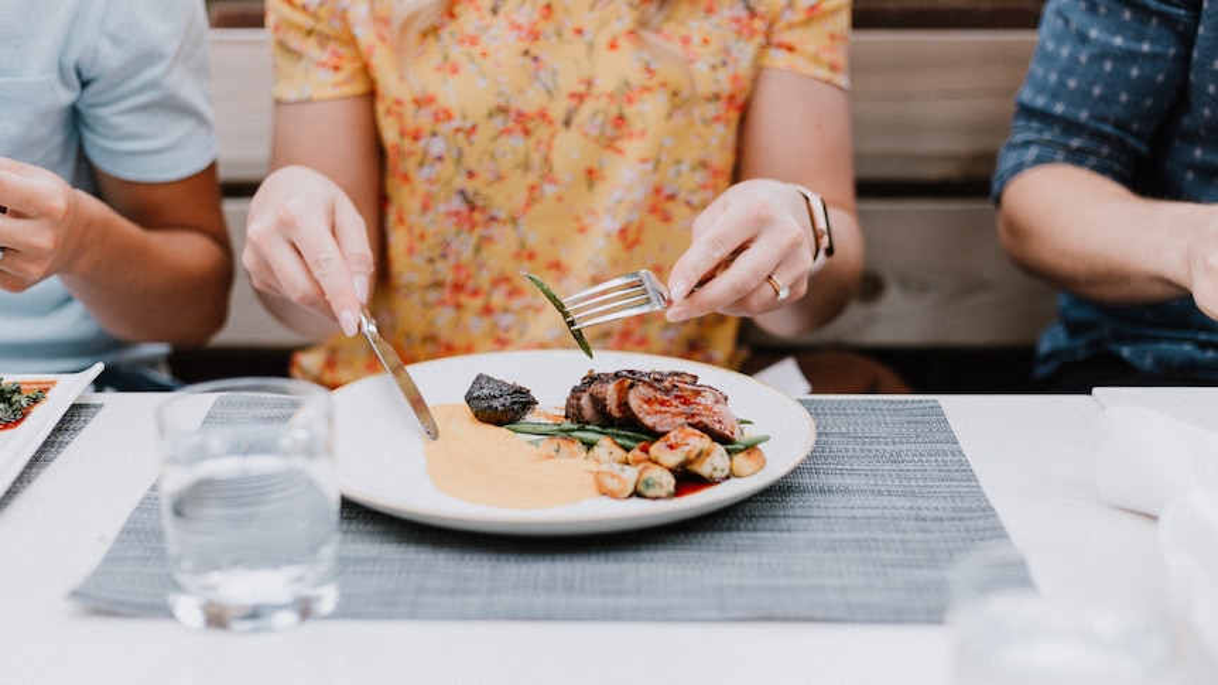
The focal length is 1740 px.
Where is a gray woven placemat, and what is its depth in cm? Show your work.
Pixel: (687, 568)
Endpoints: (72, 596), (991, 511)
Apparent size = sqrt((991 - 72)^2 + (596 - 511)^2) = 923 px
True size: about 45.0 cm
Distance = focal length * true size / apparent size = 1740 * 45.0 / 923 = 84.8 cm
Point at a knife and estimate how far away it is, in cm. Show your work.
Pixel: (399, 373)
Endpoints: (361, 312), (438, 437)
Apparent size = sqrt((438 - 361)^2 + (437 - 312)^2) = 147 px
True size: about 8.4 cm
Distance = focal length * true size / apparent size = 1740 * 8.4 / 147 = 99.4 cm
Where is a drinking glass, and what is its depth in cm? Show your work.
Pixel: (250, 503)
Endpoints: (245, 379), (256, 627)
Apparent size = sqrt((256 - 245)^2 + (627 - 379)^2) = 248 px
True size: about 11.2 cm
Distance = focal length * true size / apparent size = 1740 * 11.2 / 248 = 78.6 cm
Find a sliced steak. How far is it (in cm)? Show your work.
Pixel: (652, 403)
Endpoints: (568, 394), (735, 417)
Apparent size = sqrt((735 - 568)^2 + (417 - 394)^2) = 169 px
True size: about 9.1 cm
Distance = focal length * true size / apparent size = 1740 * 9.1 / 169 = 93.7 cm
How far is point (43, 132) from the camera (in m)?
1.24
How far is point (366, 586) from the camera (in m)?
0.82
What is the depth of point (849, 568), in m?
0.84
